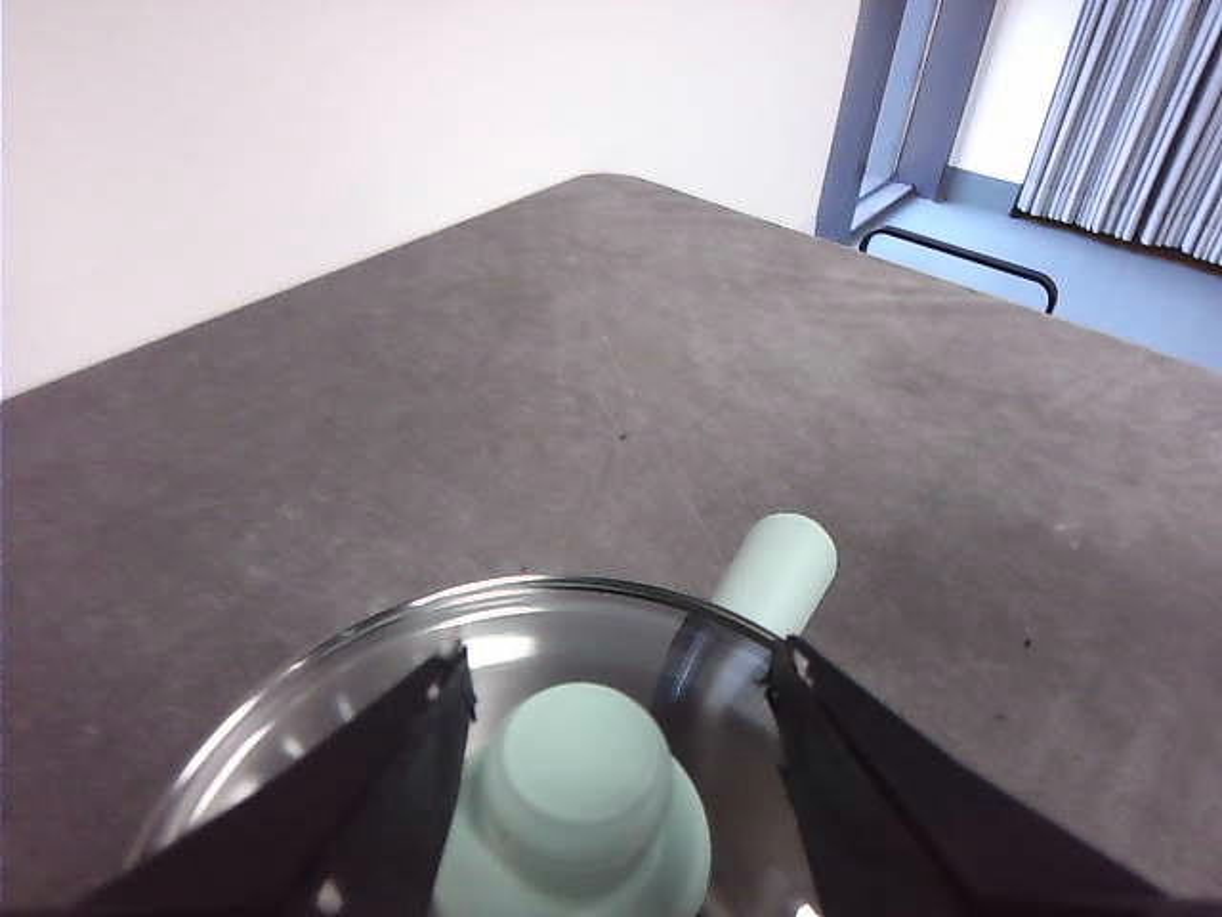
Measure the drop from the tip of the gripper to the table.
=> 21.6 centimeters.
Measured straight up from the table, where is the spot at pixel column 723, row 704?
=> 14.0 centimeters.
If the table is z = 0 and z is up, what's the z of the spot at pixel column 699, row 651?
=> 14.4 centimeters.
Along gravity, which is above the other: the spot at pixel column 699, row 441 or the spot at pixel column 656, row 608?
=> The spot at pixel column 656, row 608.
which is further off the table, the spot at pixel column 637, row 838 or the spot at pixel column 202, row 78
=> The spot at pixel column 637, row 838.
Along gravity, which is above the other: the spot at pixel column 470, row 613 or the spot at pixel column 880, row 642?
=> The spot at pixel column 470, row 613.
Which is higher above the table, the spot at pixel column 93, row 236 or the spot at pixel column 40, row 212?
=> The spot at pixel column 40, row 212.
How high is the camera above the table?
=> 31.4 centimeters.
